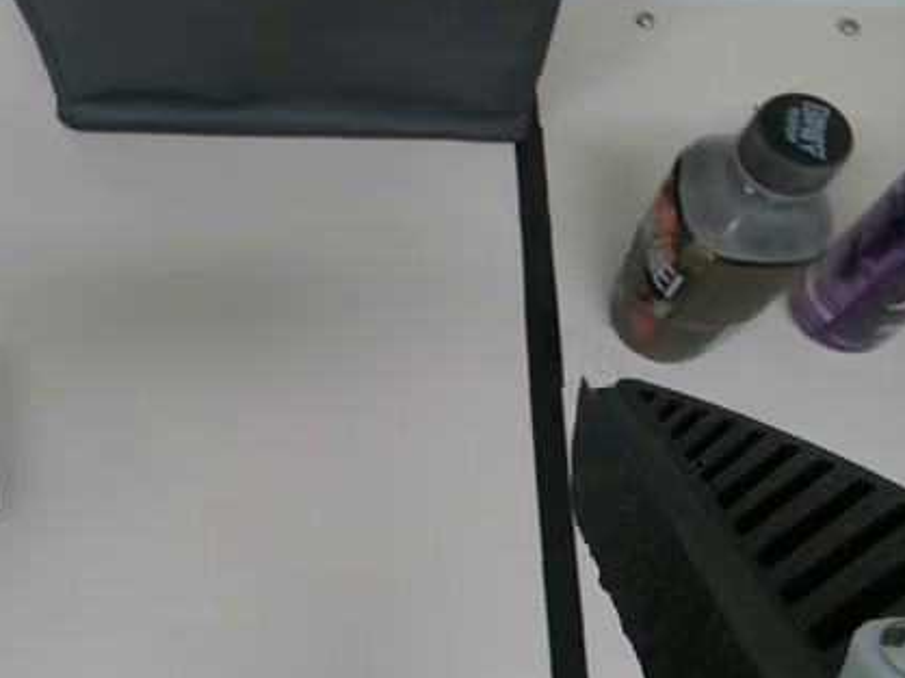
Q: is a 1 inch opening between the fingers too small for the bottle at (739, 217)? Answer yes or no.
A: Yes.
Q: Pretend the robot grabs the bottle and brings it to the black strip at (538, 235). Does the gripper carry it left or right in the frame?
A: Left.
